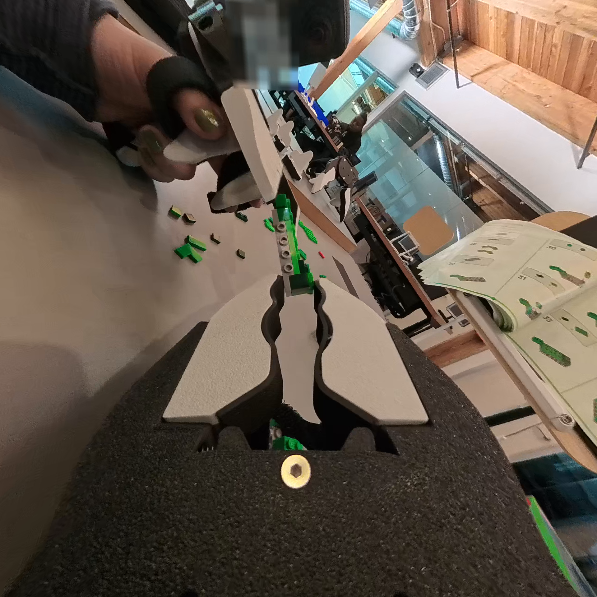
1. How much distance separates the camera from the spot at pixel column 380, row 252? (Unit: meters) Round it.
1.9
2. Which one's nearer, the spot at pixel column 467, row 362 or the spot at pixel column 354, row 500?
spot at pixel column 354, row 500
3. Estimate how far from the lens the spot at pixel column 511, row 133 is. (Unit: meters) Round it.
3.5
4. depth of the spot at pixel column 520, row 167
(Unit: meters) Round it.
3.4
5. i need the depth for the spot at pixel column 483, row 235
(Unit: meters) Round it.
0.4
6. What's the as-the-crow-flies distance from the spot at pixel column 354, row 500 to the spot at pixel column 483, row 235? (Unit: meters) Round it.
0.5
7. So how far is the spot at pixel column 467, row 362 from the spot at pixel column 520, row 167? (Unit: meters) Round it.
2.7
